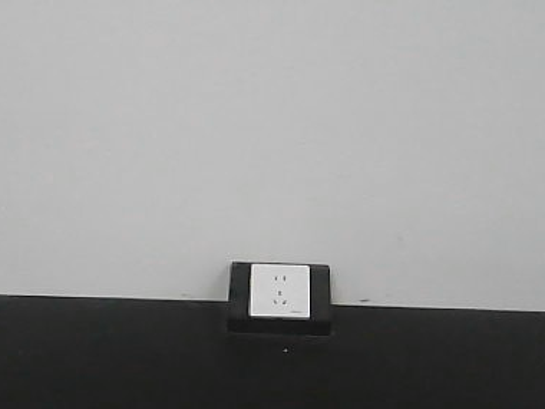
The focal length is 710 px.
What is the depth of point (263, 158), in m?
0.99
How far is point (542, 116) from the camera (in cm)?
94.7
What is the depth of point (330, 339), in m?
0.99
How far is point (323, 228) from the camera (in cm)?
102.6
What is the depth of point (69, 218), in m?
1.03
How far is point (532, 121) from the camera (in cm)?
95.1
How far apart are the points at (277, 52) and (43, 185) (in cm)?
38.1
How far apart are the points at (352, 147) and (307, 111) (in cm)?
7.9
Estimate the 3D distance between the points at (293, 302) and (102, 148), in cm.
34.4
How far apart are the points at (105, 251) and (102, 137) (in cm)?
17.5
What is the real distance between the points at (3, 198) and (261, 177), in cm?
38.0
